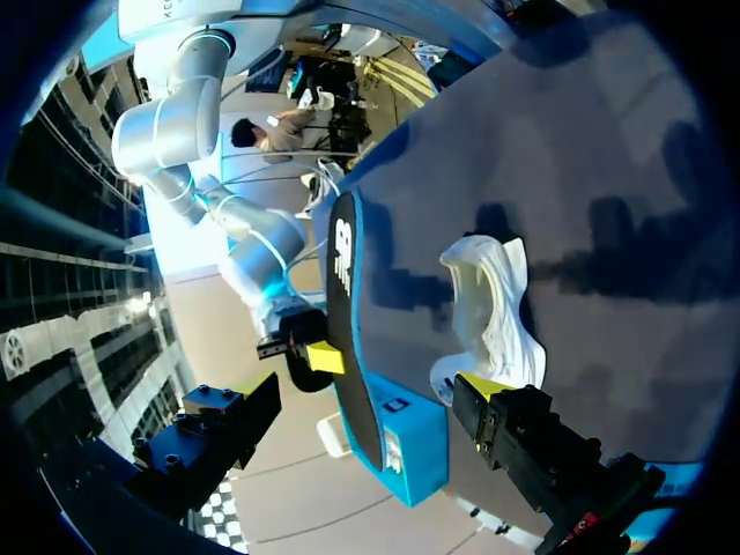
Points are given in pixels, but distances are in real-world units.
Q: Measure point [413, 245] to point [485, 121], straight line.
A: 0.29 m
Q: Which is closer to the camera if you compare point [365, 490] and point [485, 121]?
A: point [485, 121]
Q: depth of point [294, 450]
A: 1.97 m
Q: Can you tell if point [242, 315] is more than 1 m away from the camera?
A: yes
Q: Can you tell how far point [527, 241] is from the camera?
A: 0.29 m
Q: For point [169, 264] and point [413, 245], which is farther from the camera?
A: point [169, 264]
